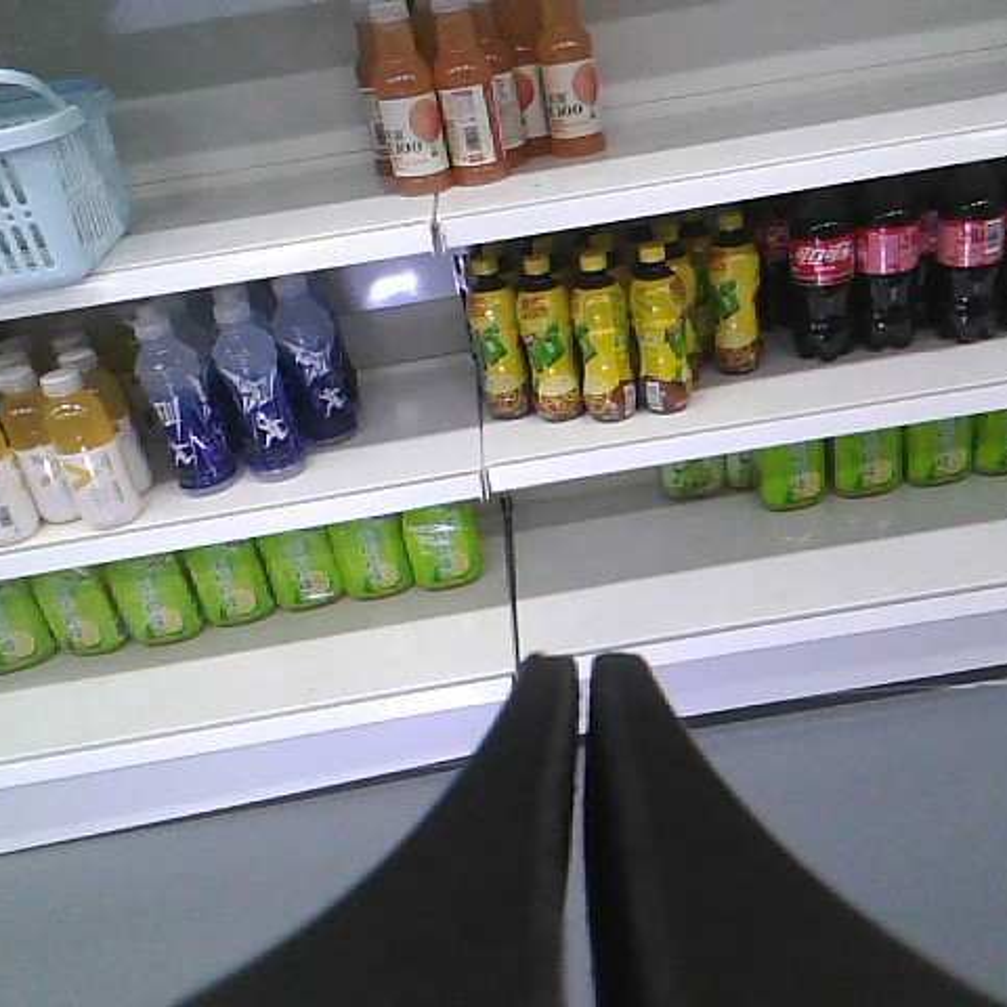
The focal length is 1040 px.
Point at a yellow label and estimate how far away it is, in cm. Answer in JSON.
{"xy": [733, 263], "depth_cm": 126.6}
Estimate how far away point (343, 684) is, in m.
1.307
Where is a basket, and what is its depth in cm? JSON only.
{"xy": [19, 179], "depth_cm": 97.0}
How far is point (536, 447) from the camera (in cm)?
124.4
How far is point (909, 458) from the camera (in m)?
1.490
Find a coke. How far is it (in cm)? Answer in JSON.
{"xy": [821, 225], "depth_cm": 126.5}
